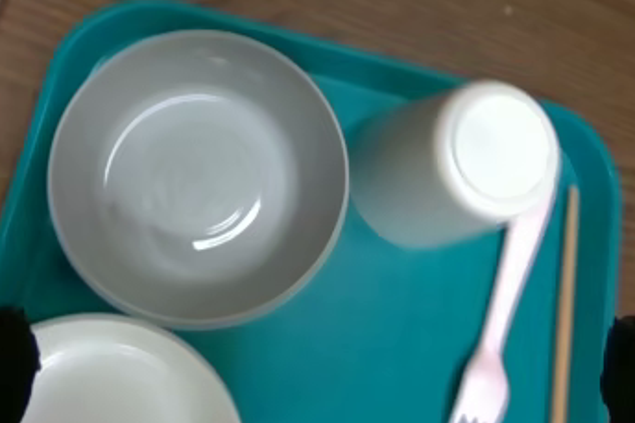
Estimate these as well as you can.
Input: I need the approach-axis distance from the fingertips to the thin wooden stick.
Output: approx. 0.212 m
Input: How far to the side of the end effector does the thin wooden stick lie?
Output: 0.140 m to the right
